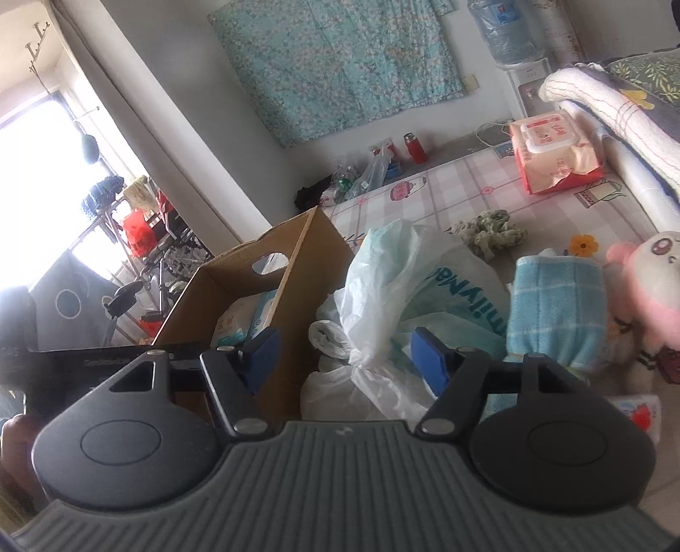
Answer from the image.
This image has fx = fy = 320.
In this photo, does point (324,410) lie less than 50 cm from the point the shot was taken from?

yes

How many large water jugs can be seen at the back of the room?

There is one large water jug.

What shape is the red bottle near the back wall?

The red bottle is cylindrical.

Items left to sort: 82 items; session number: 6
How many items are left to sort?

There are 82 items left to sort.

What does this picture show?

A gripper faces a cluttered surface in a room, with an open cardboard box, a tied plastic bag, a light blue towel, a pink plush toy and a pack of wipes, and a floral curtain on the wall behind.

